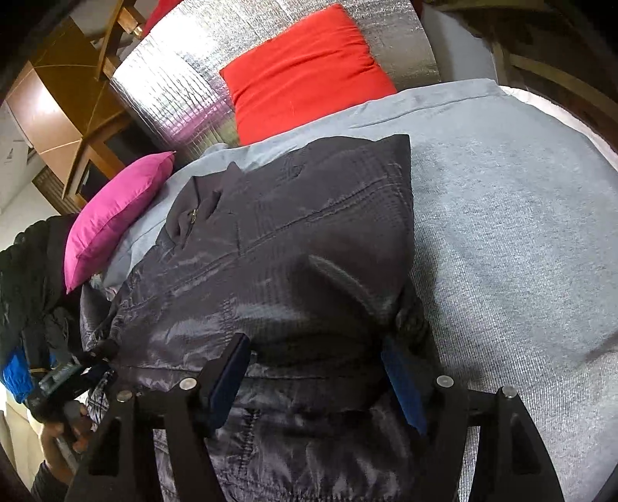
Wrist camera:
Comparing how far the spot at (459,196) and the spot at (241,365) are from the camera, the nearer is the spot at (241,365).
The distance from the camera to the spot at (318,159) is 19.5 cm.
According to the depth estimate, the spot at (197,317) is 15.7 cm from the camera.
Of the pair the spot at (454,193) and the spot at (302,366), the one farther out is the spot at (454,193).
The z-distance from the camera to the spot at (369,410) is 9.3 cm.
